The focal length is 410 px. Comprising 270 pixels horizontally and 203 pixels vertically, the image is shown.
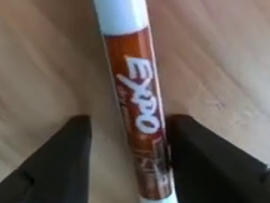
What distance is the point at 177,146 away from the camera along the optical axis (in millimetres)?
97

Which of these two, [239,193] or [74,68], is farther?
[74,68]

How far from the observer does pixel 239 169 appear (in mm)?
77

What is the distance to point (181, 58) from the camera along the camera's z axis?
9.4 centimetres

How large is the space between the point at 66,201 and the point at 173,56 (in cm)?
4.1

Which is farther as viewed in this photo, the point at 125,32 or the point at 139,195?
the point at 139,195

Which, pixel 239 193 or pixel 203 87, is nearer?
pixel 239 193

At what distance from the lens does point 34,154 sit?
0.081m

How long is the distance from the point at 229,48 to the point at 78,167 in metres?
0.043

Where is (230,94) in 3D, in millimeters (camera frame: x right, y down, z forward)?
(23, -2, 100)

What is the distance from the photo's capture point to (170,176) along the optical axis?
4.14 inches

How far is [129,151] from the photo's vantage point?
0.107m

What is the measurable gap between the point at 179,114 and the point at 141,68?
2.3cm

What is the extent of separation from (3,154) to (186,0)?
0.197 feet

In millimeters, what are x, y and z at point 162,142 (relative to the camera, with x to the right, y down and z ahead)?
(6, 9, 99)

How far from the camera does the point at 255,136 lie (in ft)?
0.354

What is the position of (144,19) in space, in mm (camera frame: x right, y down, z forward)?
(2, -16, 81)

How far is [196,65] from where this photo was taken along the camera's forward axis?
95mm

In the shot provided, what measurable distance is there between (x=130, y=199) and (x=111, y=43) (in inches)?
2.05

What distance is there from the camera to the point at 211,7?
0.289ft

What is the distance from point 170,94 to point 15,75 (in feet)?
0.121
